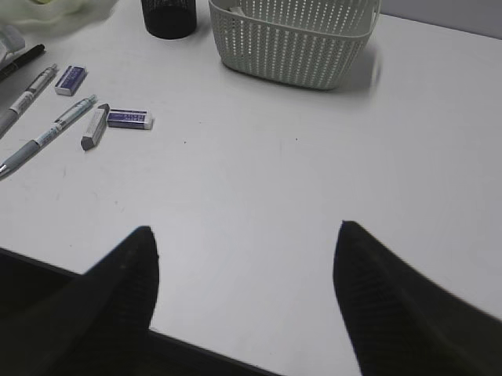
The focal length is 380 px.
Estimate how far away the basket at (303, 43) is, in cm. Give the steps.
Real size ~ 18.7 cm
Edges: (216, 44), (365, 44)
Apparent size = 365 - 216 = 149 px
Distance = focal length * real size / apparent size = 380 * 18.7 / 149 = 47.7 cm
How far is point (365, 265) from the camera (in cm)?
9.6
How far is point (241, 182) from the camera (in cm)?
41.3
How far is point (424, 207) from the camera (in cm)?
40.6
